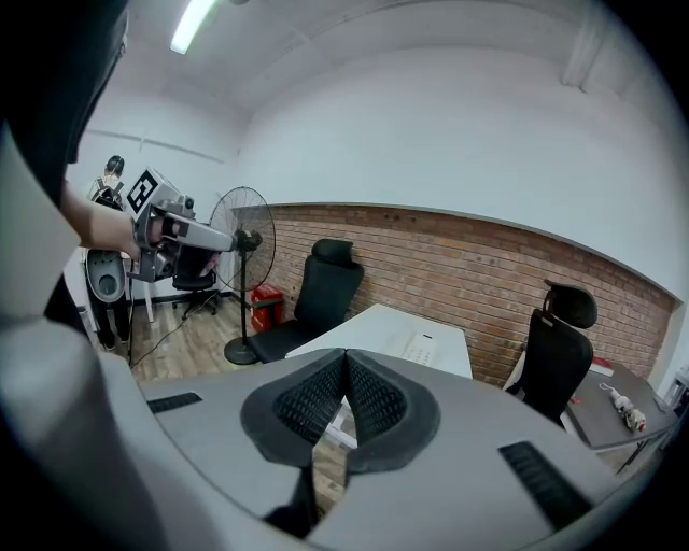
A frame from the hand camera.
### Can you tell how much farther the camera is from point x=343, y=286 than from point x=443, y=338 in metres? Round it. Just the number.
0.4

### Give the depth of point x=420, y=344 relative to the camera. Report lengths in metres. Round it. Just the number.
0.6

### I want the one farther from the camera, point x=283, y=305 or point x=312, y=251.
point x=283, y=305

